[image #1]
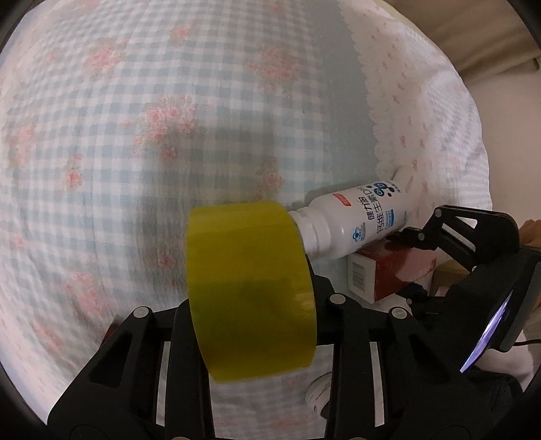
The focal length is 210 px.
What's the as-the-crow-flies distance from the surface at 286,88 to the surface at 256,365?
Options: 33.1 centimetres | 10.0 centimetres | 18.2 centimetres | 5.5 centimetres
18.2 centimetres
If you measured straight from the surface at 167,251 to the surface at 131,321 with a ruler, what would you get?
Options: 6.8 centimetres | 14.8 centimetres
6.8 centimetres
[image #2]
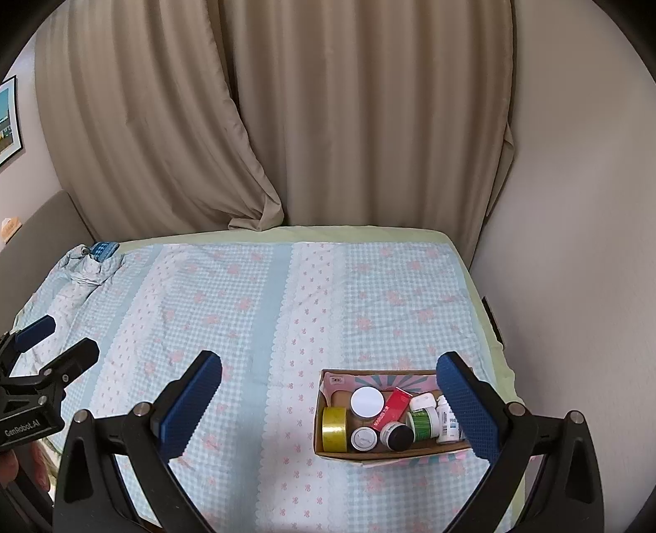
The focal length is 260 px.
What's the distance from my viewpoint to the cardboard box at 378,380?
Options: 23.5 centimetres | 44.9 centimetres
44.9 centimetres
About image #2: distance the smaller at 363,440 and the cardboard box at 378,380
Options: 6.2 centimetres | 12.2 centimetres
12.2 centimetres
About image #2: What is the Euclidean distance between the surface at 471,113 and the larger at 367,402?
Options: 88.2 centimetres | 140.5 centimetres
88.2 centimetres
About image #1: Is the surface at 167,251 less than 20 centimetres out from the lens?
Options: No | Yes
Yes
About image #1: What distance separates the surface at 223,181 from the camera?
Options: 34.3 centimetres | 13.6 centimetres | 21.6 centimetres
13.6 centimetres
